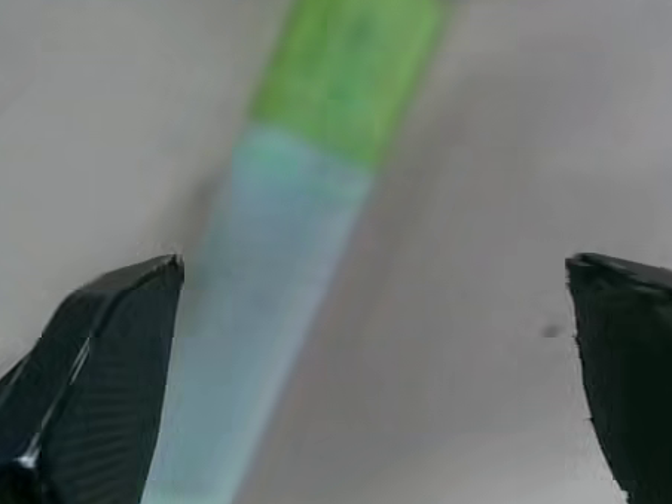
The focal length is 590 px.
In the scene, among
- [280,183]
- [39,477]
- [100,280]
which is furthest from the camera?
[280,183]

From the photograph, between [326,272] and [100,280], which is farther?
[326,272]

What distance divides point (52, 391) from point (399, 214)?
0.07m

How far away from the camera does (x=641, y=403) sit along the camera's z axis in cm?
7.8

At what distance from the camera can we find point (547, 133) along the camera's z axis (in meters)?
0.12

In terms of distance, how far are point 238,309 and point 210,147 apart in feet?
0.11

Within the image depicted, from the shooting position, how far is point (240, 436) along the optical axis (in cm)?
11.8

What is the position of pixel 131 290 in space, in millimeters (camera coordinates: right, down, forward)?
(-28, 5, 79)

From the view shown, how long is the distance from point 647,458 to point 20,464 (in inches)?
2.91

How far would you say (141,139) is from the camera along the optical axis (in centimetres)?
11.1

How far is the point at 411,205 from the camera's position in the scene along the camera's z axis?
11.7cm

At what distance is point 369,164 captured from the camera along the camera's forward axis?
115 millimetres

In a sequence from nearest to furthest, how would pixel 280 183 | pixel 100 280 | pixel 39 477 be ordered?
pixel 39 477
pixel 100 280
pixel 280 183

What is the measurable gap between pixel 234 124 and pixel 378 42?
3.2cm

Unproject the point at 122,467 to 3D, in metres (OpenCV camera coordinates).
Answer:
(-0.027, 0.027, 0.073)

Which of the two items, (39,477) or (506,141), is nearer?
(39,477)

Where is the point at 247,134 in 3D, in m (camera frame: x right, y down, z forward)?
(-0.017, -0.023, 0.111)

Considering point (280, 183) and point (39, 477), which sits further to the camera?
point (280, 183)

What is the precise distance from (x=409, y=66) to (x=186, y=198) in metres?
0.05

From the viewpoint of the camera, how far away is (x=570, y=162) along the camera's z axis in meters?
0.12

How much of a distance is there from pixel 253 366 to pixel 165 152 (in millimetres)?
45

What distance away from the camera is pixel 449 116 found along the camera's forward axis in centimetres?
11.5

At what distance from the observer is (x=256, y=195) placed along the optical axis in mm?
113
